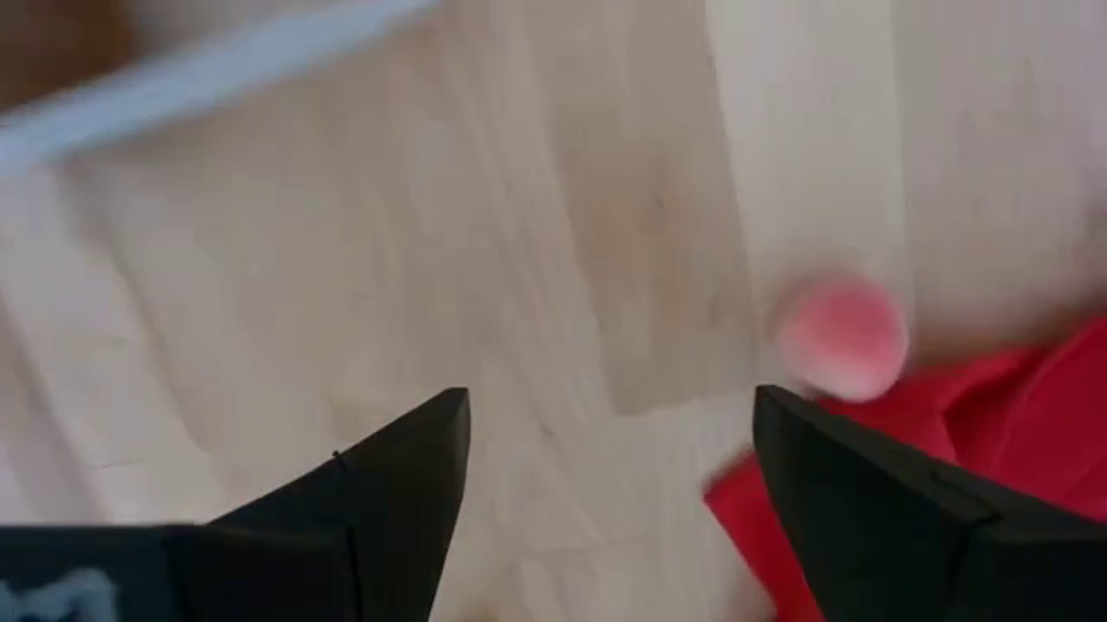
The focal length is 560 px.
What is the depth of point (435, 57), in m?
0.16
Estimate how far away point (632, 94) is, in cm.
15.8
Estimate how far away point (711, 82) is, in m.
0.16
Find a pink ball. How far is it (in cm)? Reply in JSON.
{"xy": [839, 337], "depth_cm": 14.9}
